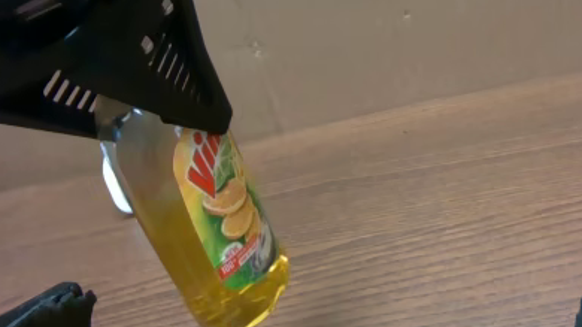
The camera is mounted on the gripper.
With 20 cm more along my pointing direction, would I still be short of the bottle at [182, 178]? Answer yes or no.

No

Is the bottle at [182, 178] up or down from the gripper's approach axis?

Down

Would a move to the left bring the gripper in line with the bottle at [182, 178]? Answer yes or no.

Yes

